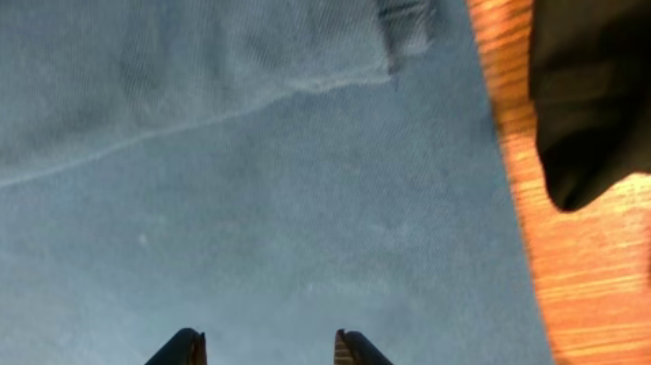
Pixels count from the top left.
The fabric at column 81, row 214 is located 13.2 cm from the end effector's fingertips.
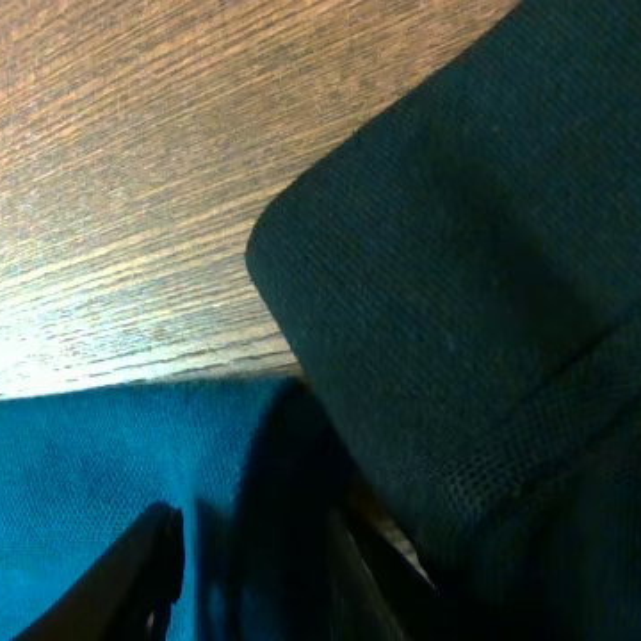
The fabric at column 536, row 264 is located 6.2 cm from the end effector's fingertips.
